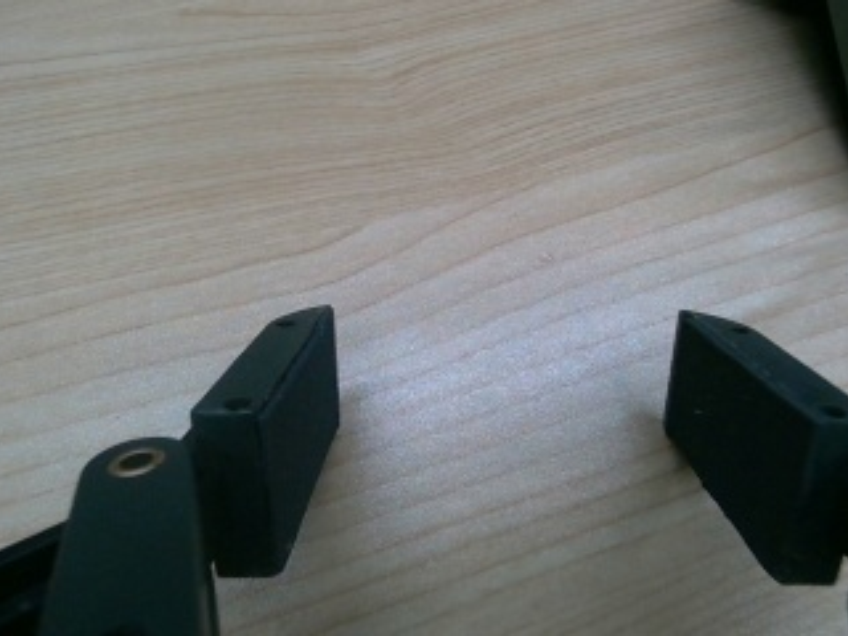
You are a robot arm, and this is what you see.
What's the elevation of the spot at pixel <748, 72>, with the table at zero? Its height is 0.0 cm.
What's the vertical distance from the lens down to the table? The camera is at 10.9 cm.
